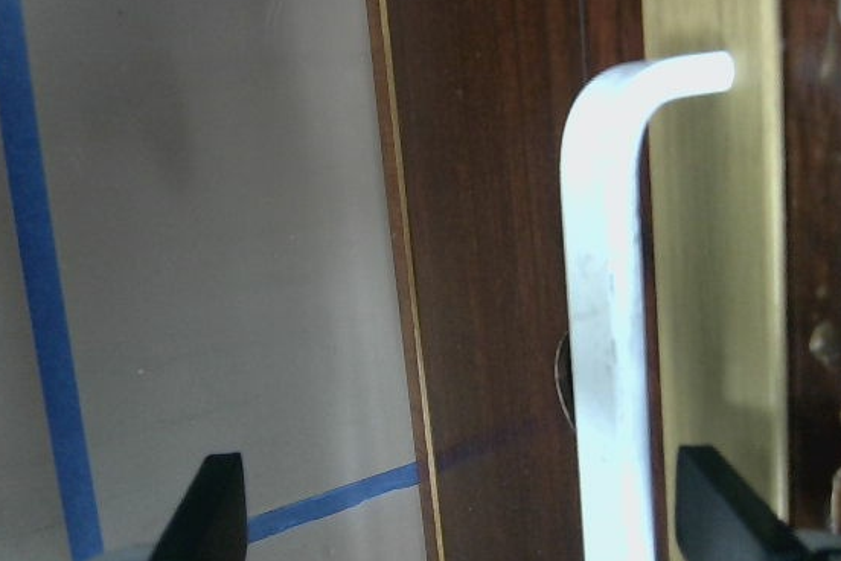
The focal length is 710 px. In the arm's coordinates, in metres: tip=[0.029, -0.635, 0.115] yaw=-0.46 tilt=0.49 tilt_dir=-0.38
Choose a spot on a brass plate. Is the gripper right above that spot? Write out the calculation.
Brass plate: at (712, 226)
Going straight down, the gripper lands at: (286, 346)
Gap right in the picture ≈ 0.036 m
Gap up in the picture ≈ 0.055 m
Picture right, in the arm's axes = (cos(yaw), sin(yaw)) = (cos(-0.46), sin(-0.46)) = (0.896, -0.444)
Picture up, in the arm's axes = (-sin(yaw), cos(yaw)) = (0.444, 0.896)
Move = gap right · picture right + gap up · picture up = 0.036 · (0.896, -0.444) + 0.055 · (0.444, 0.896) = (0.057, 0.033) m
Target = tip + move = (0.029, -0.635) + (0.057, 0.033) = (0.086, -0.602) m
Length of the move = √(0.057² + 0.033²) = 0.066 m
Lined up (within 0.02 m)? 0.066 ≥ 0.02, so no
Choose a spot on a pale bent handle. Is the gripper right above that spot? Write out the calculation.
Pale bent handle: at (604, 301)
Going straight down, the gripper lands at: (286, 346)
Gap right in the picture ≈ 0.009 m
Gap up in the picture ≈ 0.043 m
Picture right, in the arm's axes = (cos(yaw), sin(yaw)) = (cos(-0.46), sin(-0.46)) = (0.896, -0.444)
Picture up, in the arm's axes = (-sin(yaw), cos(yaw)) = (0.444, 0.896)
Move = gap right · picture right + gap up · picture up = 0.009 · (0.896, -0.444) + 0.043 · (0.444, 0.896) = (0.027, 0.035) m
Target = tip + move = (0.029, -0.635) + (0.027, 0.035) = (0.056, -0.600) m
Length of the move = √(0.027² + 0.035²) = 0.044 m
Lined up (within 0.02 m)? 0.044 ≥ 0.02, so no
